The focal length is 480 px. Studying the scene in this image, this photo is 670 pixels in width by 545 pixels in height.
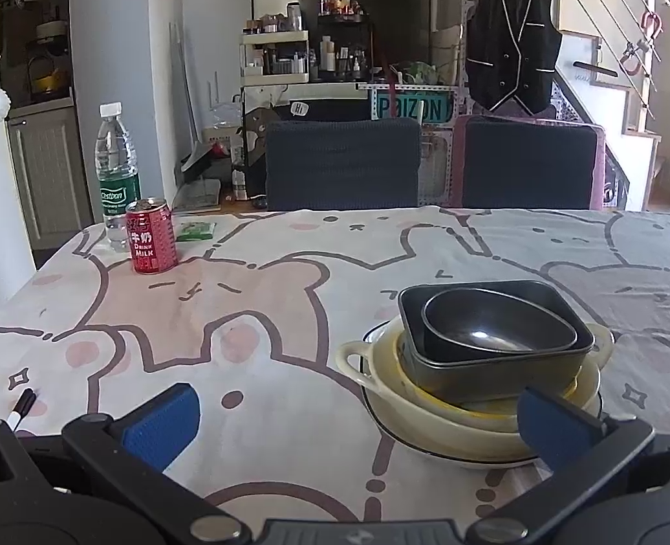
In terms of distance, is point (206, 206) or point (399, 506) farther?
point (206, 206)

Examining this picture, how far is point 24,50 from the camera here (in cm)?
214.7

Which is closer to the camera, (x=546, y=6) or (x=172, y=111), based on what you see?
(x=546, y=6)

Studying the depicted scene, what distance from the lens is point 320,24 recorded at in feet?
7.07

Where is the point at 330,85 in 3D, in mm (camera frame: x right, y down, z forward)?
(-29, -875, 2163)

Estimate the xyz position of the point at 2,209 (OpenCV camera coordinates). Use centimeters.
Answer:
(-91.1, -17.3, 109.0)

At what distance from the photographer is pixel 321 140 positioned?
113.6cm

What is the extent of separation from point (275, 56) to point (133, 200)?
1750 mm

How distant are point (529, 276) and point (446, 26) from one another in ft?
6.74

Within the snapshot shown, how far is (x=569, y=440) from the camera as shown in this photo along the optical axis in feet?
0.34

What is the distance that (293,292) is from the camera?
586 mm

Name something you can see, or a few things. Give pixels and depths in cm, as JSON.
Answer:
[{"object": "plate", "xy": [410, 441], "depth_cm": 35.5}]

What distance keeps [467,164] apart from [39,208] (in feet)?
7.33

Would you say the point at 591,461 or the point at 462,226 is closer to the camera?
the point at 591,461

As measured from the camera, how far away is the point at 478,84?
6.706 ft

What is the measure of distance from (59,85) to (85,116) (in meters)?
0.25

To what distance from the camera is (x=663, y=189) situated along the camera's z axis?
109.86 inches

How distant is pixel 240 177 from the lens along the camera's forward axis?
8.037ft
